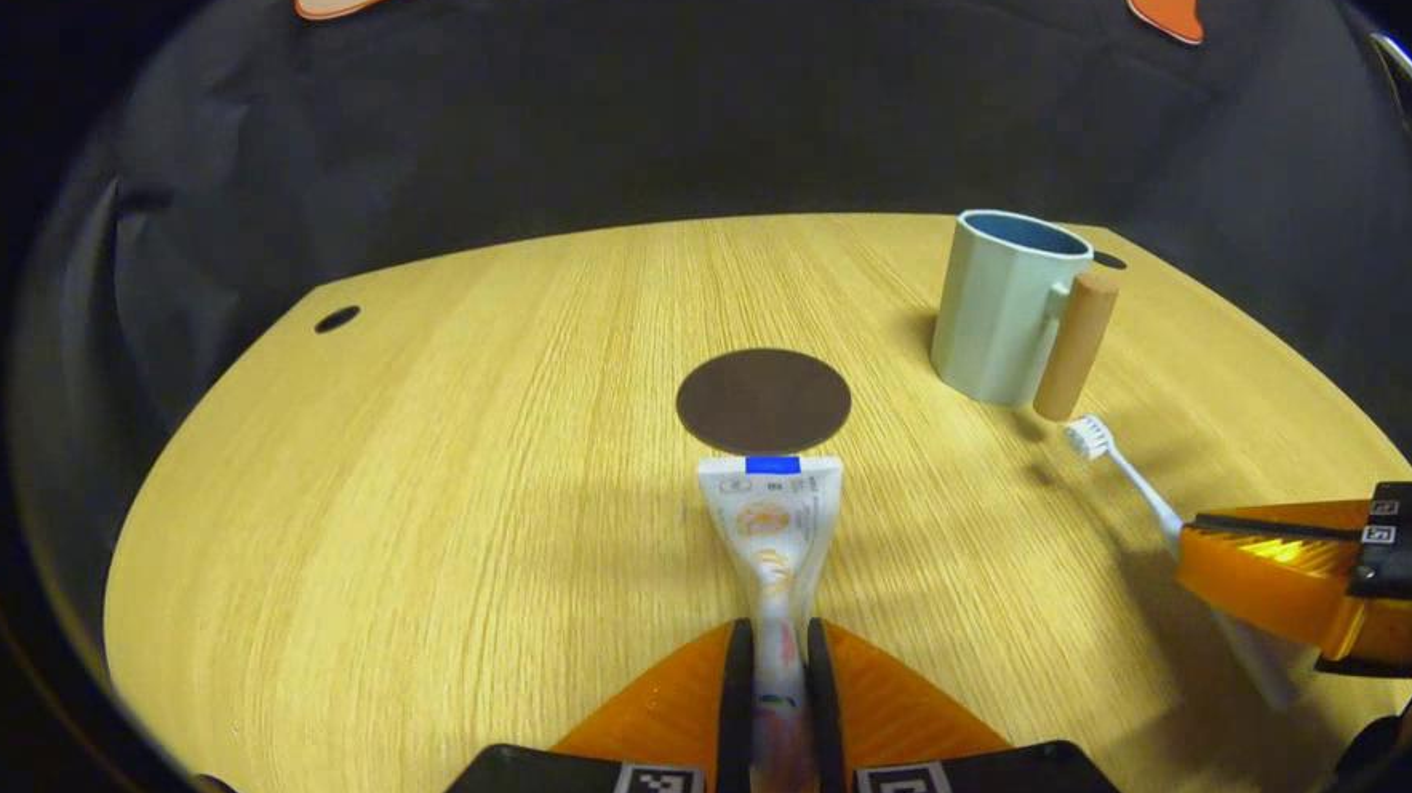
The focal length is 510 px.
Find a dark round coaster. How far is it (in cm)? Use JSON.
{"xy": [765, 402], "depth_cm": 27.2}
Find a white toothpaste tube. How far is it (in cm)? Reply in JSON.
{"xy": [771, 493], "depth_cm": 16.1}
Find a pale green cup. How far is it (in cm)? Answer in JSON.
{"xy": [1021, 258], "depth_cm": 21.3}
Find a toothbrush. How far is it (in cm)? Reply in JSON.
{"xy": [1091, 442], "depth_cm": 19.7}
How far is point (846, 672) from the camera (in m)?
0.11
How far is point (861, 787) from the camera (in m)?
0.06
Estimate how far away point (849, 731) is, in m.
0.09
